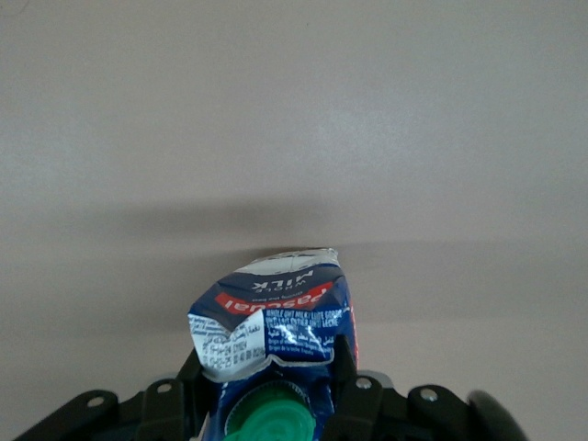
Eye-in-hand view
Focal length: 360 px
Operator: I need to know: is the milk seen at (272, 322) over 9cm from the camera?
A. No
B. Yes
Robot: B
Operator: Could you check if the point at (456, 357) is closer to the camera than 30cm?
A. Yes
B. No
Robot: B
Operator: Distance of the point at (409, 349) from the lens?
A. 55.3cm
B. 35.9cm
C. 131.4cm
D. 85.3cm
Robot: B
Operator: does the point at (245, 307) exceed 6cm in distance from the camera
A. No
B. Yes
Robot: B
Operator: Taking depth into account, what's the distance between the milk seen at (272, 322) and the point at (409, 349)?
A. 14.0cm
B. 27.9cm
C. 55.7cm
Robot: B
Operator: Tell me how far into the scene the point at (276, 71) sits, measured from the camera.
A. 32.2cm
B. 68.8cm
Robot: A
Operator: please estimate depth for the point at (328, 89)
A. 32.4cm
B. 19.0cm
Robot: A
